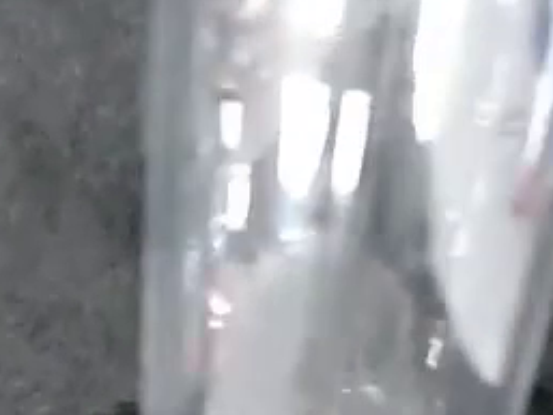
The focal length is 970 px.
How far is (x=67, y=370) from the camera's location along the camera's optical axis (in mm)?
135

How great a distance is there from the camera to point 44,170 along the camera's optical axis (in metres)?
0.123

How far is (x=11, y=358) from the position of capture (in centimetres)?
13.6

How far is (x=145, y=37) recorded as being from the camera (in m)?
0.111

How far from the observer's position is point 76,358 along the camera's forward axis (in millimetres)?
134

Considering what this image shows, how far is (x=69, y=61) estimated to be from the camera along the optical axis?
116 mm

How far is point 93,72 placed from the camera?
11.6cm

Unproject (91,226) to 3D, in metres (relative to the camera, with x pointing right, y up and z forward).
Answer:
(-0.024, -0.003, 0.125)

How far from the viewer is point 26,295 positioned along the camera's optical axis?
13.1 centimetres

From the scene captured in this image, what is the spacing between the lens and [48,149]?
121 mm
